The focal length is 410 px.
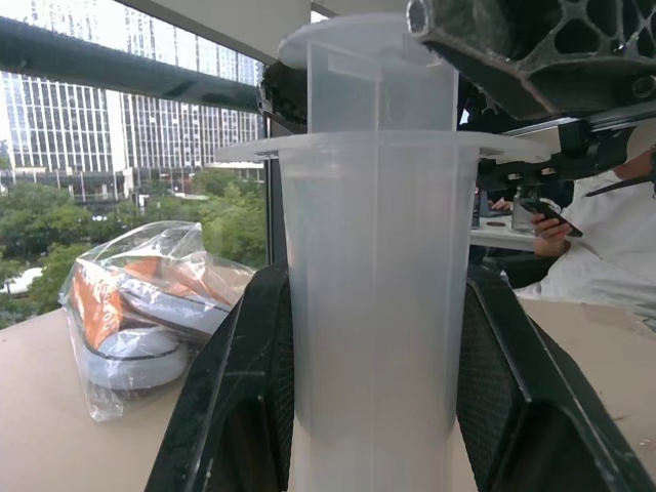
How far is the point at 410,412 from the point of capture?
77mm

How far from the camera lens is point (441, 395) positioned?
0.255ft

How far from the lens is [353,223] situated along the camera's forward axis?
69 millimetres

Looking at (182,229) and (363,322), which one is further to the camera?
(182,229)

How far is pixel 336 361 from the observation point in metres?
0.08

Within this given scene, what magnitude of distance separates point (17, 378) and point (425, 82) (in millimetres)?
469

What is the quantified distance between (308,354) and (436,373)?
0.02 meters

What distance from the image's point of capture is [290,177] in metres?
0.07

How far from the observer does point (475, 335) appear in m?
0.07

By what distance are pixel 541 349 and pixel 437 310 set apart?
0.70 inches

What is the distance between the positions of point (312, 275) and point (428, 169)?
0.03 meters

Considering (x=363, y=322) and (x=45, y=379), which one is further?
(x=45, y=379)

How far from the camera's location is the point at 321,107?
0.242 ft

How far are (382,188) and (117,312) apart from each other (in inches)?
11.37

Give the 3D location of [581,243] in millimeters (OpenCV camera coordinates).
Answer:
(609, -4, 964)

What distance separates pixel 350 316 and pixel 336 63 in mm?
45

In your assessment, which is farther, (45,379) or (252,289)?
(45,379)

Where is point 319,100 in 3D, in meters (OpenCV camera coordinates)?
(-0.002, -0.026, 0.074)

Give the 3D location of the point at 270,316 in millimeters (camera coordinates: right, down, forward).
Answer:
(-10, 12, 71)

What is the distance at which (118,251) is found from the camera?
0.37 meters

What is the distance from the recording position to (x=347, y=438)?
0.08 m
